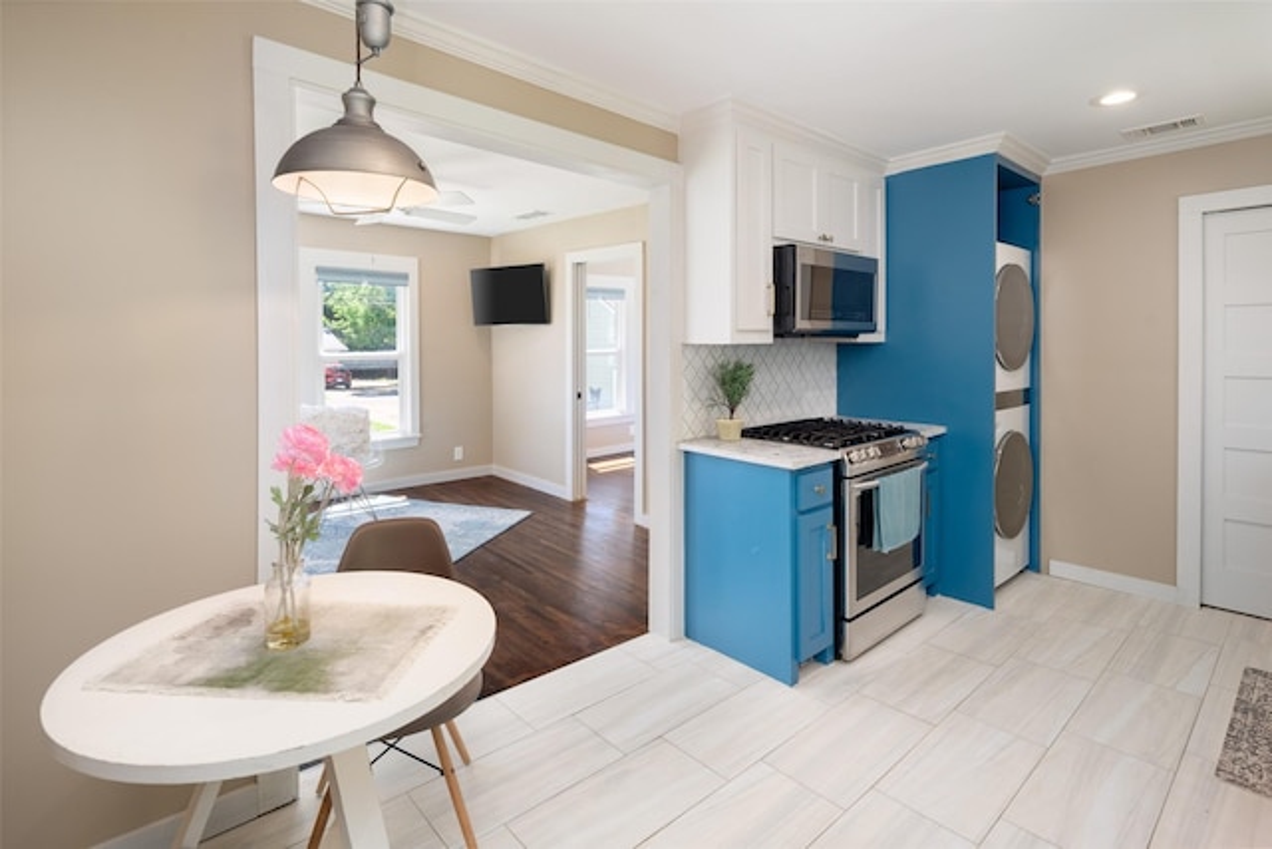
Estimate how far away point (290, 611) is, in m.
1.38
